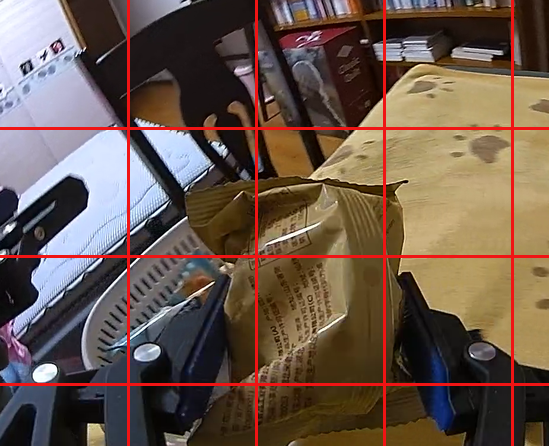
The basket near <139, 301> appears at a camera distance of twenty-five centimetres.
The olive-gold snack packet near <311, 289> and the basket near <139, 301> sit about twenty centimetres from each other.
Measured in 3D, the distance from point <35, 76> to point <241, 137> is three hundred fifty centimetres.
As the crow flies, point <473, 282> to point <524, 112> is twenty-three centimetres.
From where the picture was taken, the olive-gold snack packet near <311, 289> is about nine centimetres away.
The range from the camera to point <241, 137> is seventy-six centimetres.
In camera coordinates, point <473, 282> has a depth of twenty-three centimetres.
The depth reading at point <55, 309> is one hundred nine centimetres.
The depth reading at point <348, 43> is one hundred sixty-four centimetres.
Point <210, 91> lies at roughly seventy centimetres from the camera.
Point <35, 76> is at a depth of two hundred ninety-four centimetres.
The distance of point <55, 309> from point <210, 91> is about ninety-five centimetres.
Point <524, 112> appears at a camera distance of thirty-two centimetres.
